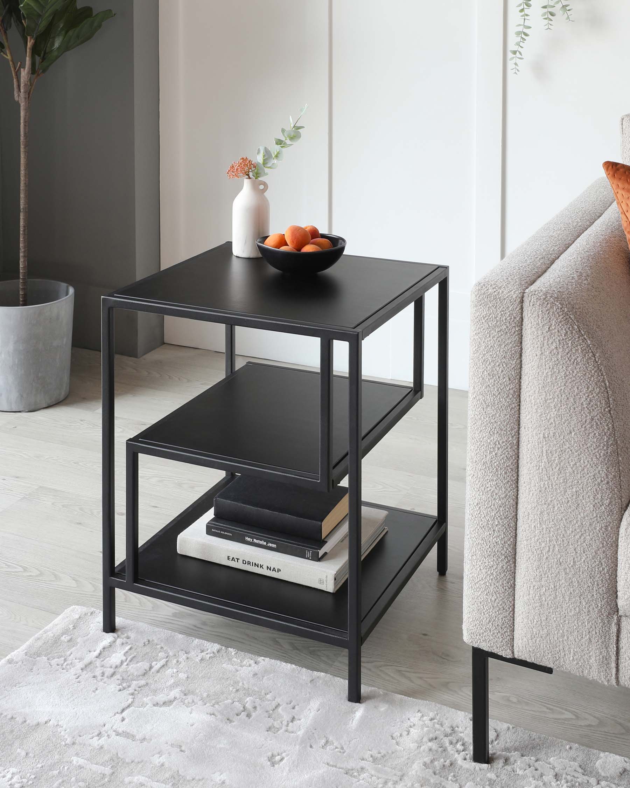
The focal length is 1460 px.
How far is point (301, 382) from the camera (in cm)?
241.9
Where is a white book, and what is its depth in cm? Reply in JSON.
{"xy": [278, 561], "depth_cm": 224.2}
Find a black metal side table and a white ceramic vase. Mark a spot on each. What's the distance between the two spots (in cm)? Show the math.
Black metal side table: at (282, 436), depth: about 220.0 cm
White ceramic vase: at (250, 218), depth: about 231.6 cm
Gap across the image: about 34.7 cm
Depth gap = 231.6 - 220.0 = 11.6 cm
Distance = sqrt(gap across the image^2 + depth gap^2) = sqrt(34.7^2 + 11.6^2) = 36.6 cm
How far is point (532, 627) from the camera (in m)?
1.92
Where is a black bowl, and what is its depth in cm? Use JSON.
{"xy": [302, 257], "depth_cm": 220.8}
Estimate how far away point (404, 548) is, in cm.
236.0
